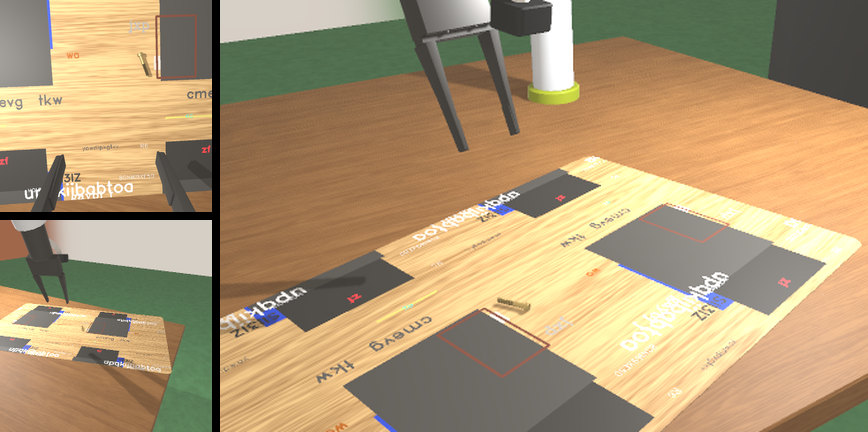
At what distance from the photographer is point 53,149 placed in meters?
0.240

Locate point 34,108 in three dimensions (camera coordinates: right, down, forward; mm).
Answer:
(-97, 3, 234)

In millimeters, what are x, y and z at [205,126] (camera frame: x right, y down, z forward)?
(144, 30, 239)

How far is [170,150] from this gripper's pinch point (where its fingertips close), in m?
0.161

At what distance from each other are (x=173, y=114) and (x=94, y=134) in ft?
0.376

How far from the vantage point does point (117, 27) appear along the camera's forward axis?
226 millimetres

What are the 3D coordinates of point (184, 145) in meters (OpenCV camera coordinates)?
(0.113, 0.057, 0.241)

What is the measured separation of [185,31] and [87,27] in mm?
133

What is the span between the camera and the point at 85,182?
24.5 centimetres

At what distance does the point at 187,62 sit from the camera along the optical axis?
231 millimetres

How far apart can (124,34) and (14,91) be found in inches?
6.51

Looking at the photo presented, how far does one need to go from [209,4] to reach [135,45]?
0.113 metres

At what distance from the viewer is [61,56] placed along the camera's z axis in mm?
228

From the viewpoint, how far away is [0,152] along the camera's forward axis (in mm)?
240

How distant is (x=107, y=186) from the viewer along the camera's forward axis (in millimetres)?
246

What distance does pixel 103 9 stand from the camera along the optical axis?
0.223 meters

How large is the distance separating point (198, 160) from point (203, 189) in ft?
0.154

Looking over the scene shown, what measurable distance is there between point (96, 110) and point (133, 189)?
12.8 cm

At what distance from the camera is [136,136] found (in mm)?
239
